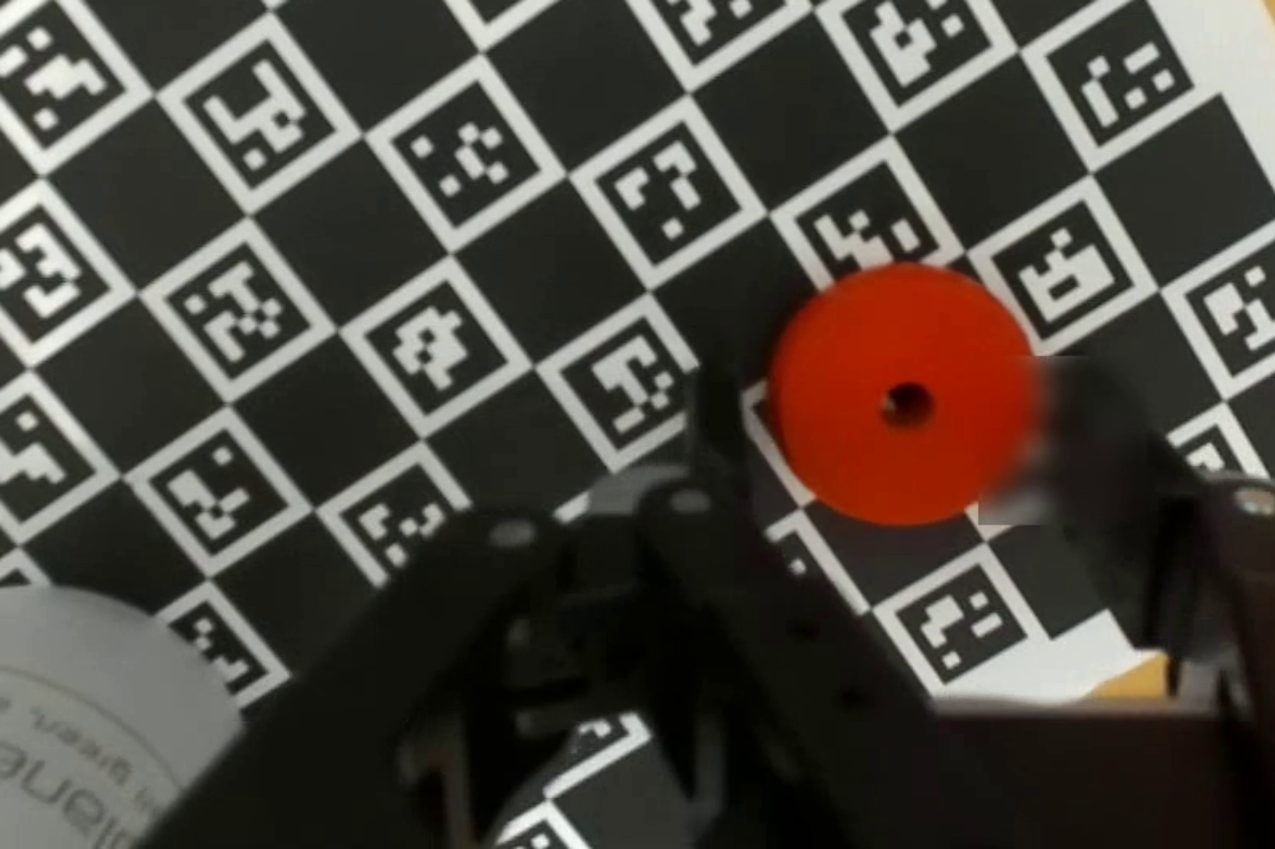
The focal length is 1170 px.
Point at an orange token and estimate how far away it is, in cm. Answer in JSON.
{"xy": [907, 367], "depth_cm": 15.7}
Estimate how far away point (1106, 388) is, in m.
0.156
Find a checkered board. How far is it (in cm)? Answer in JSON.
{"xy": [318, 69], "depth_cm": 15.7}
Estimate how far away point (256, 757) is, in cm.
8.8
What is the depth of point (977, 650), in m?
0.180
